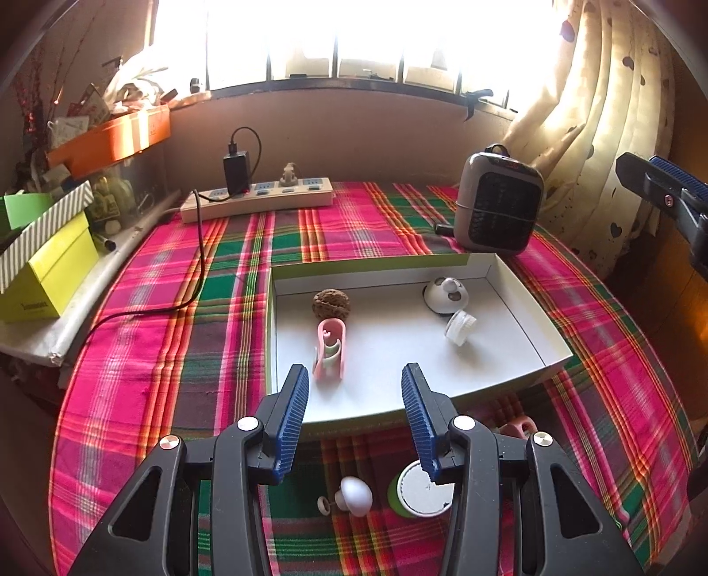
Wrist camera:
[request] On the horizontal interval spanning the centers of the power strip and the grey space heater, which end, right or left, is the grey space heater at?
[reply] right
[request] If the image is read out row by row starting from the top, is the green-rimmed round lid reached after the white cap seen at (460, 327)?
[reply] yes
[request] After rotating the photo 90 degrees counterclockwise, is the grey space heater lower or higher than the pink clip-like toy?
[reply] higher
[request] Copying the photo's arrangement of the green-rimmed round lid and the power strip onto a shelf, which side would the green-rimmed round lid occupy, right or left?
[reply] right
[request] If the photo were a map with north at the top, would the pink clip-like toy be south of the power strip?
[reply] yes
